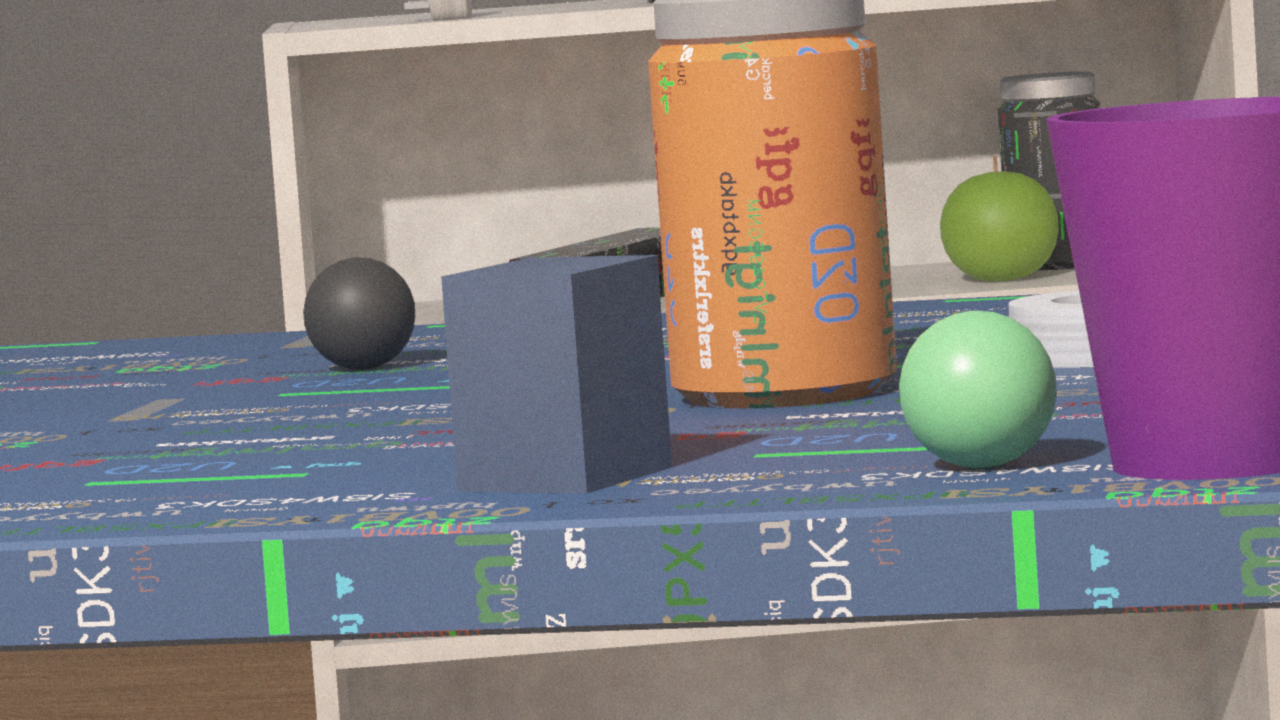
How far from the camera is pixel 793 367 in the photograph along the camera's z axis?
1.344 meters

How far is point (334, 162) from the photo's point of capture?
2905mm

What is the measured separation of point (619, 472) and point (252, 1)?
14.323 feet

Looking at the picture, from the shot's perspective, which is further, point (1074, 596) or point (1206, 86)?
point (1206, 86)

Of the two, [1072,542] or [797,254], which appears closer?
[1072,542]

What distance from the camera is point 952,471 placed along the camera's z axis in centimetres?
118.6

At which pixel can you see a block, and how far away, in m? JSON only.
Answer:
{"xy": [557, 374], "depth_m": 1.193}

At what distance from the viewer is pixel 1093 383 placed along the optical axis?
1.356m

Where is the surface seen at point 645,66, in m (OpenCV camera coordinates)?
(0.004, -0.196, 2.909)

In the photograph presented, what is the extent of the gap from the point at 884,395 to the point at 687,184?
91mm

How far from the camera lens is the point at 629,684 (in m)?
2.953

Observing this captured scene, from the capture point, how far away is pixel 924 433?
1.178 metres

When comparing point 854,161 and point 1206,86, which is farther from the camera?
point 1206,86

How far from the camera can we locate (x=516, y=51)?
114.31 inches

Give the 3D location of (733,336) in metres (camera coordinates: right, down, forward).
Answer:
(0.029, -0.007, 1.347)

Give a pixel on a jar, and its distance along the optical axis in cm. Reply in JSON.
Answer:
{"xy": [771, 202], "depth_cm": 133.9}

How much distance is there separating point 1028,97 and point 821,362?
4.890 ft

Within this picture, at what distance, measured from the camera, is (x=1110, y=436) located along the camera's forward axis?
115.9 cm

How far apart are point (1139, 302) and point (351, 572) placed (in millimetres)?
220
